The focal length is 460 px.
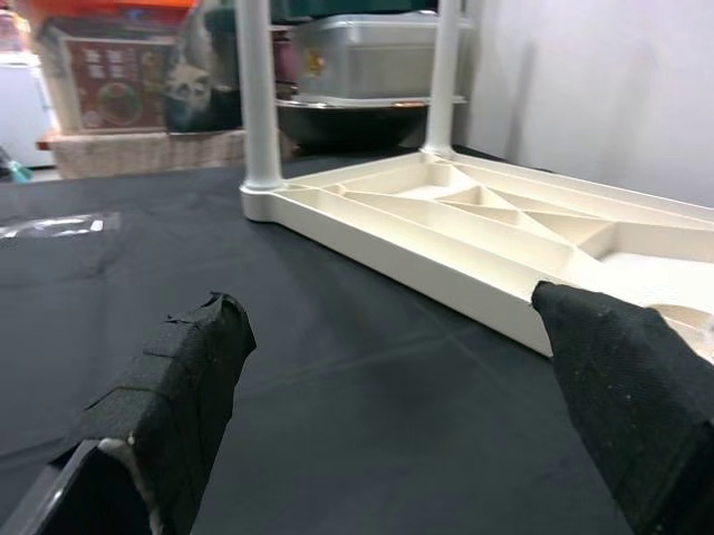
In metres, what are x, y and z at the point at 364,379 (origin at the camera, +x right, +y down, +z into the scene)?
(0.002, 0.071, 0.287)

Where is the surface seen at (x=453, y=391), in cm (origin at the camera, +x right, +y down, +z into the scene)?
(5.7, 7.6, 27.7)

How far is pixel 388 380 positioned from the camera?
0.938 feet

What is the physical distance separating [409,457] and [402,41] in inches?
29.68

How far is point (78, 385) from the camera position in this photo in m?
0.276

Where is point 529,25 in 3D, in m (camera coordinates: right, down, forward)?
(0.281, -0.402, 0.754)

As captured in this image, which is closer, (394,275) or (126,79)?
(394,275)

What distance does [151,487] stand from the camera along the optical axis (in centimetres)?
6.3

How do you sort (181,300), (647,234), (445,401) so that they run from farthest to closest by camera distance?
(647,234) > (181,300) > (445,401)

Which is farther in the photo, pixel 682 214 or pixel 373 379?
pixel 682 214

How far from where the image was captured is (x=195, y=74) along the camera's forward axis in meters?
1.036

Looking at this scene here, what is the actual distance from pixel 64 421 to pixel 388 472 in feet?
0.588

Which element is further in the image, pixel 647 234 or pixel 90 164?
pixel 90 164

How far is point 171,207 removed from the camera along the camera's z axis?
57.0 centimetres

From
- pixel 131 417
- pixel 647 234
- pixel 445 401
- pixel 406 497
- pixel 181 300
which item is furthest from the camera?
pixel 647 234

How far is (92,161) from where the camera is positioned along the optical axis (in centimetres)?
99.2

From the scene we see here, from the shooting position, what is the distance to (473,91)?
88.3 centimetres

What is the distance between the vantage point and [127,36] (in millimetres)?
959

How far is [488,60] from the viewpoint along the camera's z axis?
841 mm

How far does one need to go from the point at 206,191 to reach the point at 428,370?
46.3cm

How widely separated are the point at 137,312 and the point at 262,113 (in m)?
0.262

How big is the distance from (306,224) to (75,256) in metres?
0.225

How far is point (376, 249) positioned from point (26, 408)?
27.6 cm
